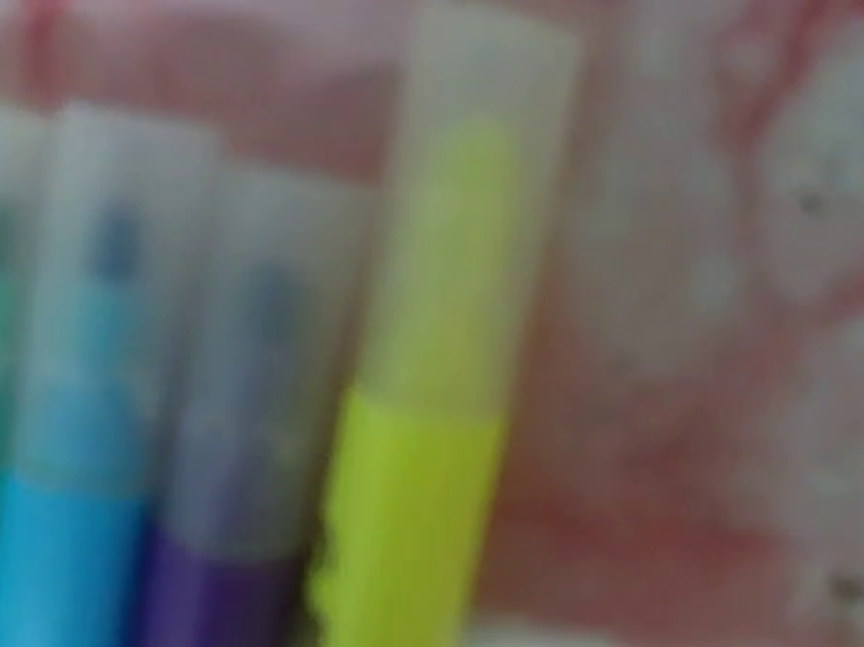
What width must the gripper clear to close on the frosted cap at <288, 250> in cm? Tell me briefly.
Close to 1.4 cm.
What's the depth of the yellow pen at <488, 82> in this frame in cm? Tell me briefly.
About 11.8 cm from the camera.
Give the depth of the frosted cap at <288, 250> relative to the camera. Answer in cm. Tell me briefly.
About 11.6 cm from the camera.
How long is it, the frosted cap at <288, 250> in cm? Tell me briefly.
It's about 3.7 cm long.
